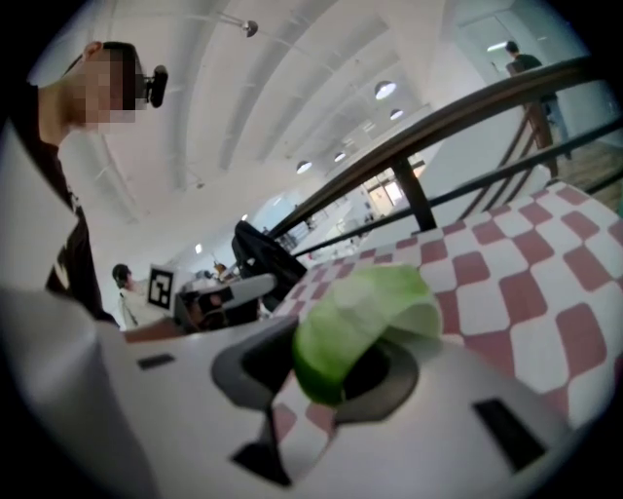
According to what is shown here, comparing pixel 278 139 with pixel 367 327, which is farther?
pixel 278 139

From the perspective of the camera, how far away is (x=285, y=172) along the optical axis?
5.080 meters

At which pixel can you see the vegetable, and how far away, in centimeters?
(364, 327), 6.4 centimeters

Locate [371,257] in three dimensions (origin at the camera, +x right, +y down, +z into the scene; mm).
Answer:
(184, 41, 460)

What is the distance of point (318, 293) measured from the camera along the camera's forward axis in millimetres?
476

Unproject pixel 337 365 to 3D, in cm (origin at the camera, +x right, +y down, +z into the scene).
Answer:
(1.2, 6.6, 6.7)

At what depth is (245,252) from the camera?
2.088 feet

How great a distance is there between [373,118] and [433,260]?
665.2 centimetres

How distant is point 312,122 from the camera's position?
4053 mm

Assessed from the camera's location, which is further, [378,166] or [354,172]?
[354,172]

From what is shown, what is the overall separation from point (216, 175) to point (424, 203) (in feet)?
15.955

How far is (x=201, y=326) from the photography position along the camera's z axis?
16.2cm

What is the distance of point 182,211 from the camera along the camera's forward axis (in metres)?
3.036

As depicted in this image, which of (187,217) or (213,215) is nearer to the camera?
(187,217)

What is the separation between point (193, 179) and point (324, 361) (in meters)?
4.641

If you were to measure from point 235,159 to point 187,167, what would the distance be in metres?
1.438

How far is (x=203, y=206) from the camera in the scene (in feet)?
11.262

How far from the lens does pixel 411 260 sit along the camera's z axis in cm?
32.8
